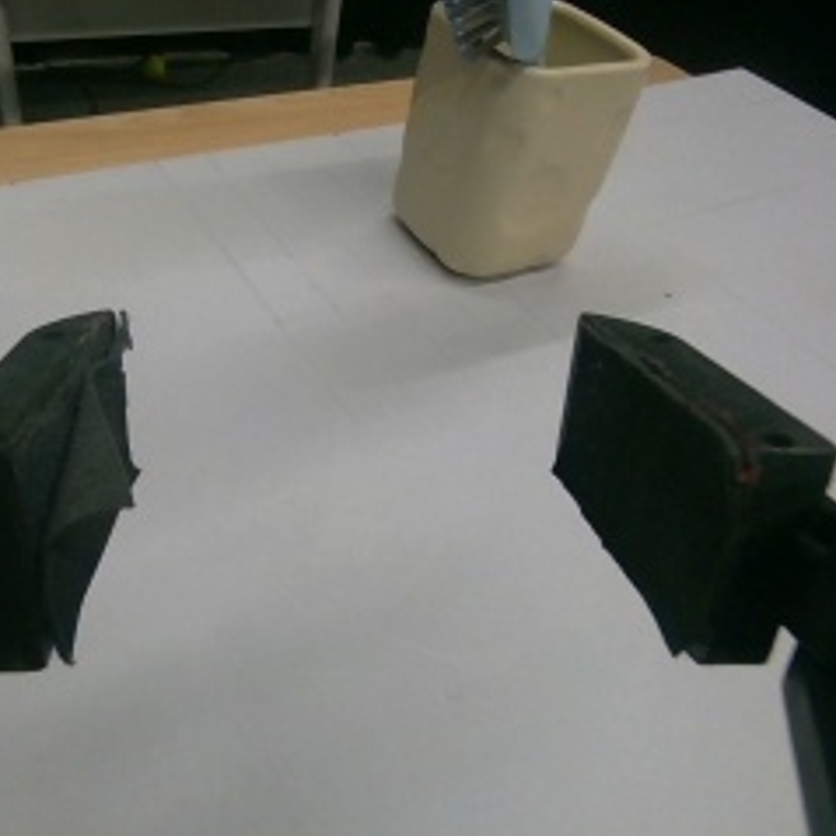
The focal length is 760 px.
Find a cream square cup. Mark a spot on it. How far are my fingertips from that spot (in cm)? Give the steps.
Where the fingertips would meet: at (342, 384), depth ≈ 10.8 cm
Cream square cup: at (515, 127), depth ≈ 31.7 cm
Ahead = object depth - fingertip depth = 31.7 - 10.8 = 20.9 cm
Right of the fingertips ≈ 8.2 cm
Down from the fingertips ≈ -11.7 cm
Straight-line distance = √(ahead² + right² + down²) = √(20.9² + 8.2² + (-11.7)²) = 25.3 cm
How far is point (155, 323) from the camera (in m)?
0.34
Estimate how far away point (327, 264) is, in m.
0.38
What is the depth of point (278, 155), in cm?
45.0
